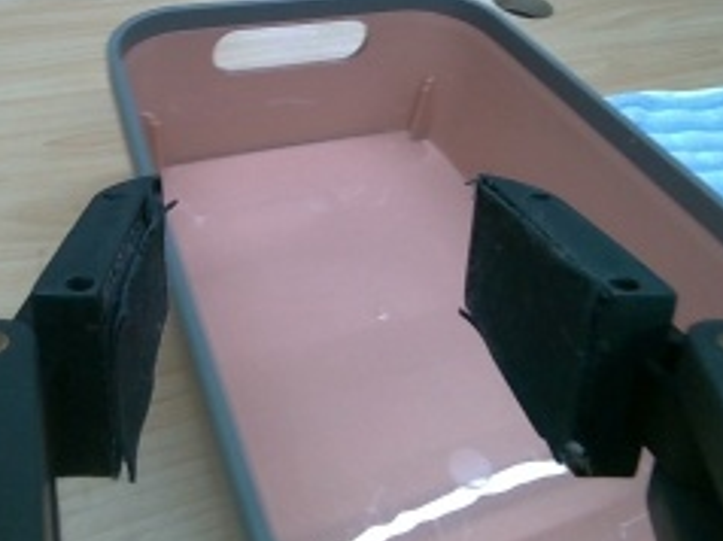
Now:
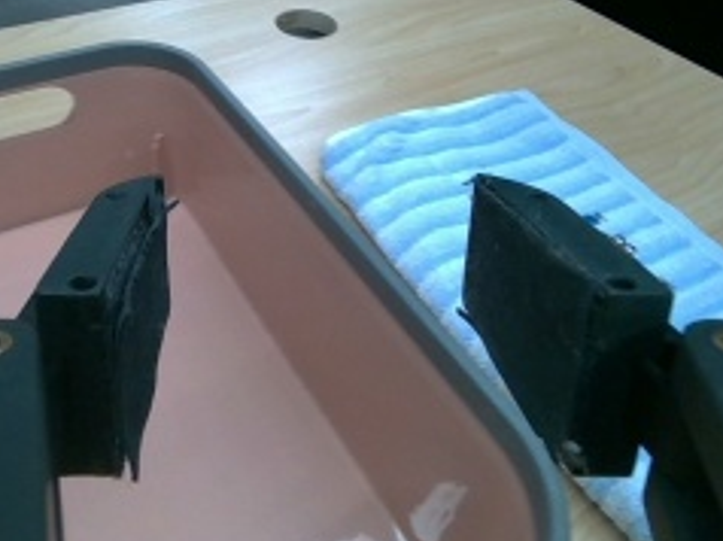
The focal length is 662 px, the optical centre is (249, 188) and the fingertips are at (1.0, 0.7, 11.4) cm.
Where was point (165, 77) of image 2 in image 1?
[454, 24]
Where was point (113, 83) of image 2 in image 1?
[403, 25]
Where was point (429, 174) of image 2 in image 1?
[674, 150]
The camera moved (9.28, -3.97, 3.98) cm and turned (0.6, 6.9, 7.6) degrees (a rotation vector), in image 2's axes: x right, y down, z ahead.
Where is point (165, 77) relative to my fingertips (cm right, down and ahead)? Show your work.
Match in image 1: (454, 24)
Lens distortion: small
Corrected for the turn = (454, 24) rotated by (-0.6, -6.9, -7.6) degrees = (347, 16)
Parallax in x = 347 − 165 = 182 px
Pixels from centre = 347 − 249 = 98 px
Depth = (focal length × move right − pixels from centre × move ahead) / parallax = (662 × 9.28 − 98 × 3.98) / 182 = (6143.36 − 390.04) / 182 = 5753.32 / 182 = 31.6 cm
Right of the camera = (x − centre x) × depth / focal length = (165 − 249) × 31.6 / 662 = -4.0 cm
Down from the camera = (y − centre y) × depth / focal length = (77 − 188) × 31.6 / 662 = -5.3 cm
Offset = (right, down, depth) − fingertips = (-4.0, -5.3, 31.6) − (1.0, 0.7, 11.4) = (-5.0, -6.0, 20.2) cm
Between the fingers? no
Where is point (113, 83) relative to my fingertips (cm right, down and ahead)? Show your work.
Match in image 1: (403, 25)
Lens distortion: small
Corrected for the turn = (403, 25) rotated by (-0.6, -6.9, -7.6) degrees = (299, 22)
Parallax in x = 299 − 113 = 186 px
Pixels from centre = 299 − 249 = 50 px
Depth = (focal length × move right − pixels from centre × move ahead) / parallax = (662 × 9.28 − 50 × 3.98) / 186 = (6143.36 − 199) / 186 = 5944.36 / 186 = 32.0 cm
Right of the camera = (x − centre x) × depth / focal length = (113 − 249) × 32.0 / 662 = -6.6 cm
Down from the camera = (y − centre y) × depth / focal length = (83 − 188) × 32.0 / 662 = -5.1 cm
Offset = (right, down, depth) − fingertips = (-6.6, -5.1, 32.0) − (1.0, 0.7, 11.4) = (-7.6, -5.8, 20.6) cm
Between the fingers? no
